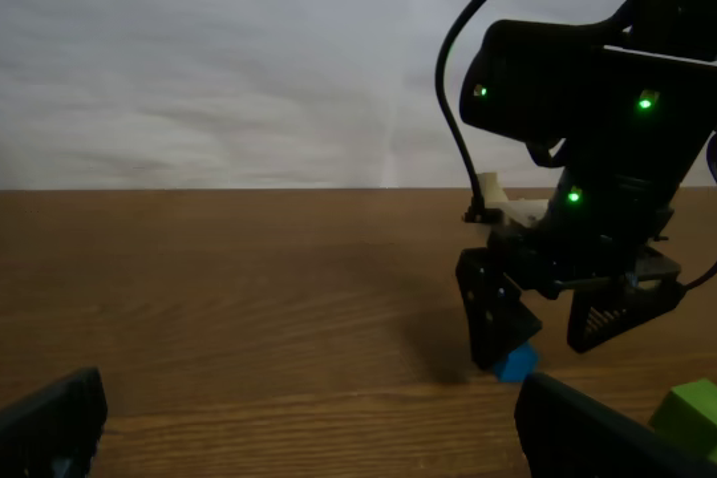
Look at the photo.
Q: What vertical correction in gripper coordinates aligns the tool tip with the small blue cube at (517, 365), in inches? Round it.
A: Go 6 in down.
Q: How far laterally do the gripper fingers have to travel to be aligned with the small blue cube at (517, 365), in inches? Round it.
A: I'd say 6 in right.
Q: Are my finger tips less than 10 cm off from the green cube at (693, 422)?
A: No
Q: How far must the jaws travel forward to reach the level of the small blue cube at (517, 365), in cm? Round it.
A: The small blue cube at (517, 365): 20 cm.
